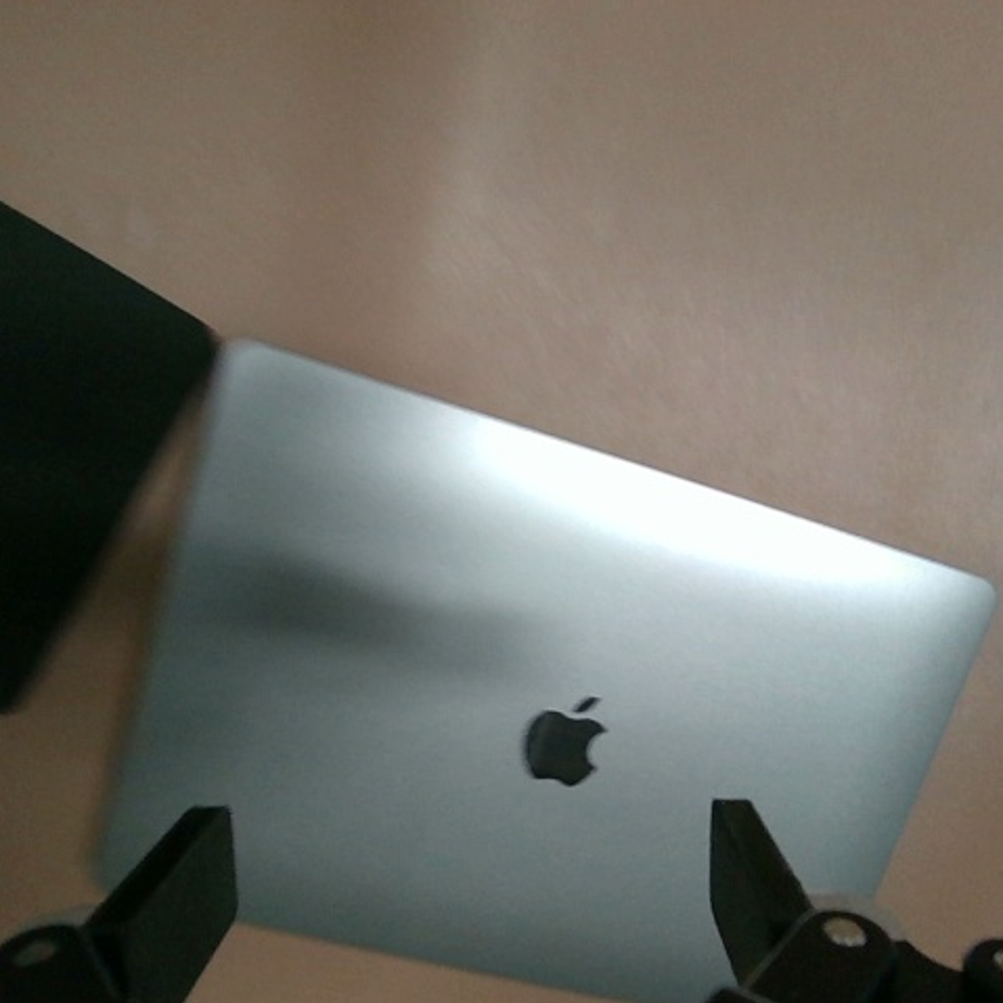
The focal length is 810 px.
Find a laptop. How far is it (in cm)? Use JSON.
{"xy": [472, 658], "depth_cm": 30.0}
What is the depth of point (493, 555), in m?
0.29
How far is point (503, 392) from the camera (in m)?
0.29
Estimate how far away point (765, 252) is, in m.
0.29
